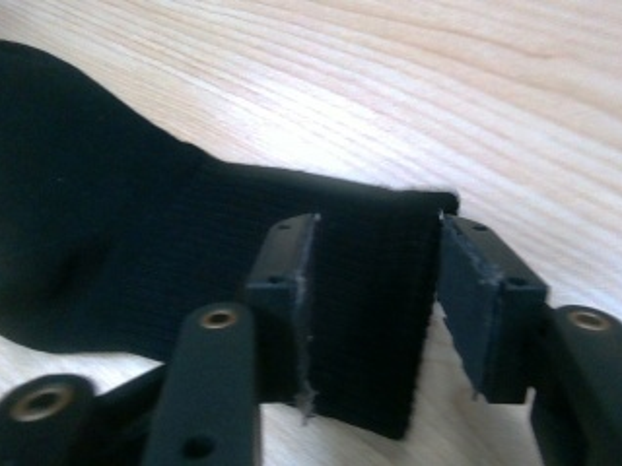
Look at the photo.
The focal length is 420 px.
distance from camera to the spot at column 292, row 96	17.7 cm
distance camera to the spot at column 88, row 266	14.6 cm
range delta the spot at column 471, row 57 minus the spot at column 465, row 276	8.5 cm
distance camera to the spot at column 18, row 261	15.3 cm
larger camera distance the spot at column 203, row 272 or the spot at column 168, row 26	The spot at column 168, row 26
